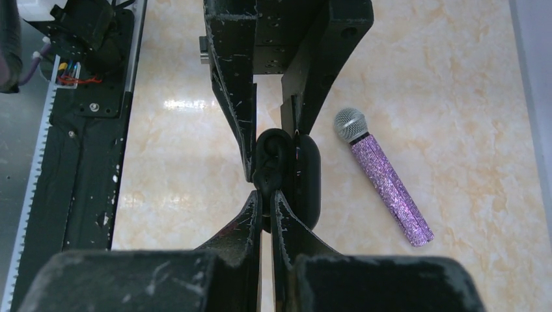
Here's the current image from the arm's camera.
Input: Check whether the width of the purple glitter microphone @ (349, 123) is under 2 inches.
Output: Yep
Input: Guess the length of the purple glitter microphone @ (349, 123). Answer in inches.
Output: 9.2 inches end to end.
Input: what is distance of the purple glitter microphone @ (349, 123) to the camera
Answer in inches.
Output: Approximately 17.0 inches.
